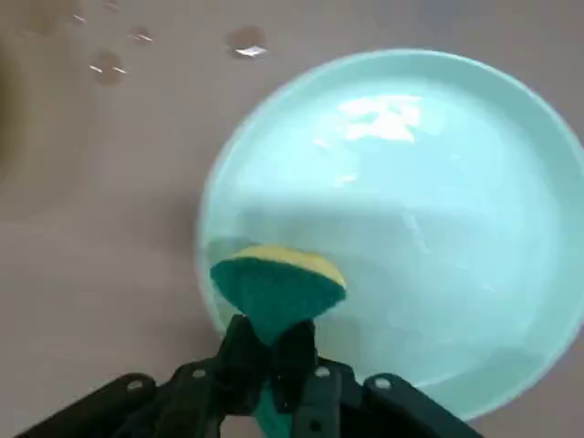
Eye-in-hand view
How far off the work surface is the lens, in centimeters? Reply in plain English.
It's 18.3 cm up.
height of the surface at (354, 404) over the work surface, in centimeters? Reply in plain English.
It's 9.5 cm up.
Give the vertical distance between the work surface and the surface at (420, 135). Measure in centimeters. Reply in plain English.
Its height is 0.0 cm.
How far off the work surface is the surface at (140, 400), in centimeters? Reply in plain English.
It's 10.0 cm up.
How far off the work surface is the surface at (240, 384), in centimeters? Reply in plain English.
Its height is 8.6 cm.
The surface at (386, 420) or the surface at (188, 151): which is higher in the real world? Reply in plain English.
The surface at (386, 420) is higher.
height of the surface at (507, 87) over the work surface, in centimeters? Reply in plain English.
Its height is 1.9 cm.
